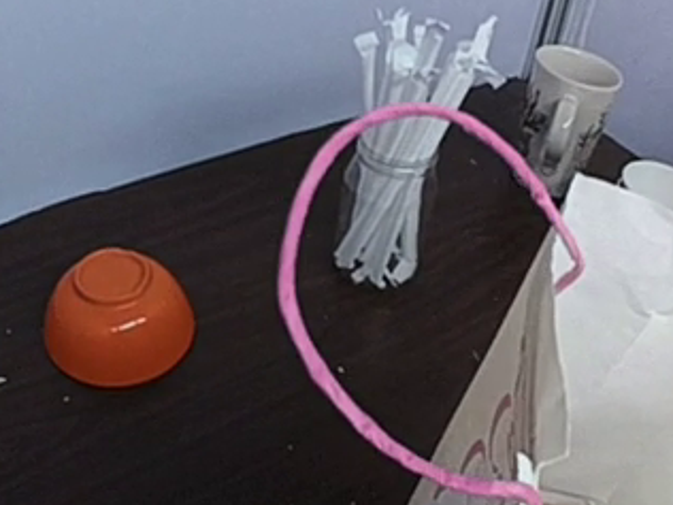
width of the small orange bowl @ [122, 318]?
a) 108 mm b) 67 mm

a)

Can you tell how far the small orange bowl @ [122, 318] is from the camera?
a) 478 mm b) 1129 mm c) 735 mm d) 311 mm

a)

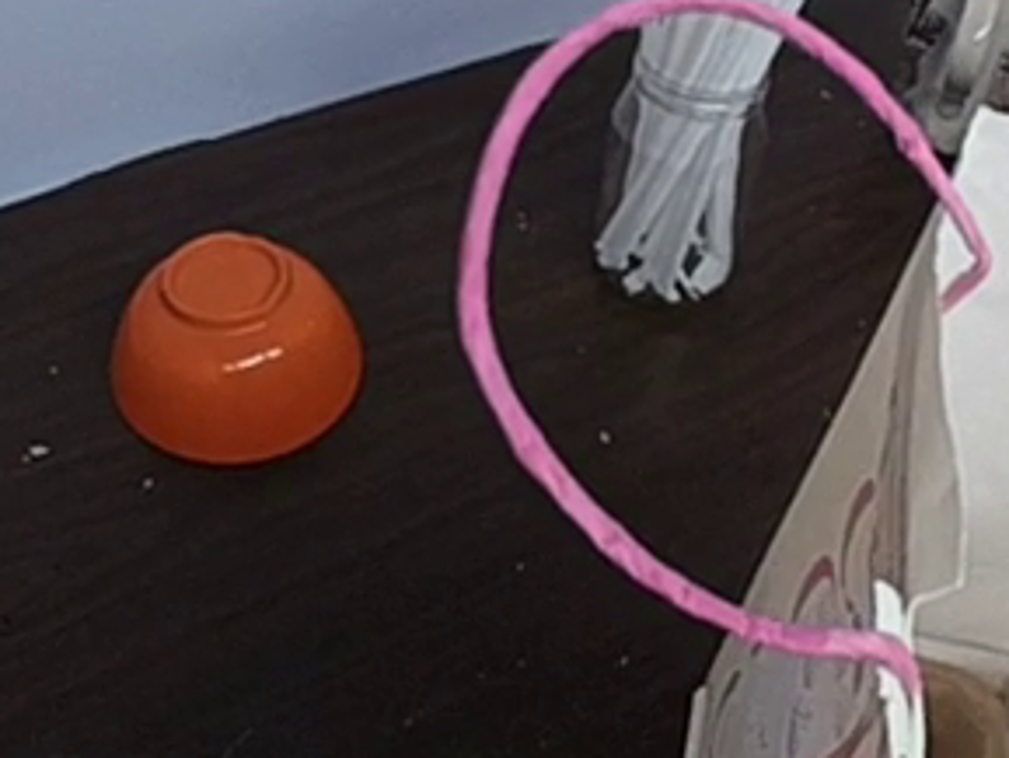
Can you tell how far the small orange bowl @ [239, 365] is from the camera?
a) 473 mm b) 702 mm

a)

